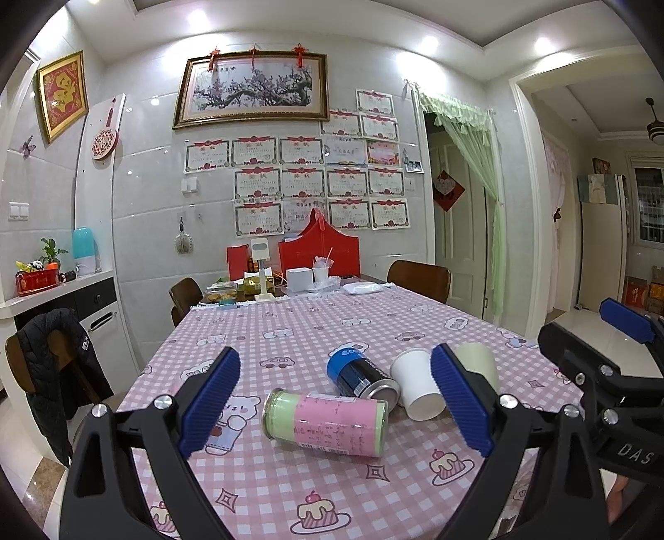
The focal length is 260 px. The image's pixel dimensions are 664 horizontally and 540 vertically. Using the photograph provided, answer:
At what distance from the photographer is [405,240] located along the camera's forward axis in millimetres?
1650

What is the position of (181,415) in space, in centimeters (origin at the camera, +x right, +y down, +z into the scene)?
(-4.8, 4.4, 6.3)

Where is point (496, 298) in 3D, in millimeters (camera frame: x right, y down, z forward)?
(1528, 189, 2043)

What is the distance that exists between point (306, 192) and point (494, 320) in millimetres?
2054

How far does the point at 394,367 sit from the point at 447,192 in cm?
239.9

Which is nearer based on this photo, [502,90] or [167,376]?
[167,376]

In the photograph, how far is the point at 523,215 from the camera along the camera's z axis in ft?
5.685

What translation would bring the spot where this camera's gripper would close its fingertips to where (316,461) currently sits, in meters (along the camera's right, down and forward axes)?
(-0.019, 0.170, 0.102)

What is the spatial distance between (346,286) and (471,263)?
5.837 feet

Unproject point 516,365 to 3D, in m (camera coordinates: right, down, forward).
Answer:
(0.336, 0.160, 0.361)

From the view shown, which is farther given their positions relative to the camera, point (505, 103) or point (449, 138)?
point (449, 138)

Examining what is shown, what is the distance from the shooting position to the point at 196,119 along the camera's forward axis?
1.134 m

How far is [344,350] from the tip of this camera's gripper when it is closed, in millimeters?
258

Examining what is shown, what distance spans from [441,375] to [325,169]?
4.911 ft

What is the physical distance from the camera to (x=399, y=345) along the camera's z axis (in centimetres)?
51.9

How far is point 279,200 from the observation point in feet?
4.537

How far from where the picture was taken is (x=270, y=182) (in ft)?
4.428

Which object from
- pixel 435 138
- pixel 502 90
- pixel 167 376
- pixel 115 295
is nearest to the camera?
pixel 167 376

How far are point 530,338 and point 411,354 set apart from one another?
2.266 m

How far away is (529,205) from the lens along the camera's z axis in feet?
5.418

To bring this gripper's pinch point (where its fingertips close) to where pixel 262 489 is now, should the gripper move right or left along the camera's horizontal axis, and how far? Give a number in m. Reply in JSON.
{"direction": "left", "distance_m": 0.072}

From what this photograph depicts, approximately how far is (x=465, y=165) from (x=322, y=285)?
2.012 metres

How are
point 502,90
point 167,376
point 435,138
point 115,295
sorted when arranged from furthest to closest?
point 435,138 → point 502,90 → point 115,295 → point 167,376

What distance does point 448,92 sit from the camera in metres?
1.585

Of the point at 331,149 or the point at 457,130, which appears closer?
the point at 331,149

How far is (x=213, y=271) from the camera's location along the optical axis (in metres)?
1.332

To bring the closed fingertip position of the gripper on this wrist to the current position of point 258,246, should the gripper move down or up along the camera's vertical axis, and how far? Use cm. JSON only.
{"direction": "up", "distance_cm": 14.8}
